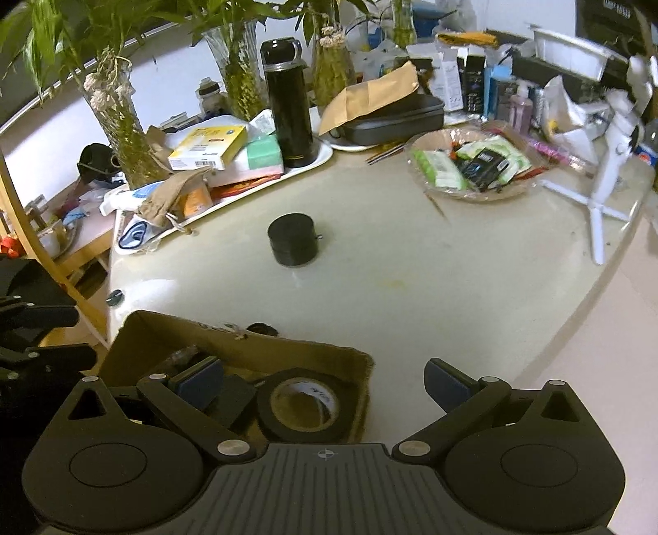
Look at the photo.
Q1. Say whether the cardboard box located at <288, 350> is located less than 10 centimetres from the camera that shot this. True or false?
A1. False.

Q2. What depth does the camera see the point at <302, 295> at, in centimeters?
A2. 34.6 centimetres.

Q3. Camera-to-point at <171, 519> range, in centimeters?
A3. 3.3 centimetres.

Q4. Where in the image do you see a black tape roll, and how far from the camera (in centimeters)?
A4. <304, 405>, 23.8 centimetres

